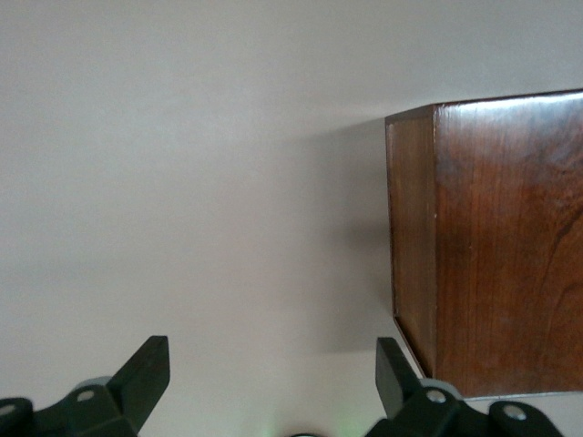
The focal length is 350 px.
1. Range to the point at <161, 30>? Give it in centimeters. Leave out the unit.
53.5
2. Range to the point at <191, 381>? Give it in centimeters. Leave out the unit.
66.9
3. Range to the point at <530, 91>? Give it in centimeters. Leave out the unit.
54.0
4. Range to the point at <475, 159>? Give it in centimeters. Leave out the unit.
35.7
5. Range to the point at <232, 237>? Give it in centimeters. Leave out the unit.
60.4
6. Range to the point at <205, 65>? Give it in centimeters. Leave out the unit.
54.5
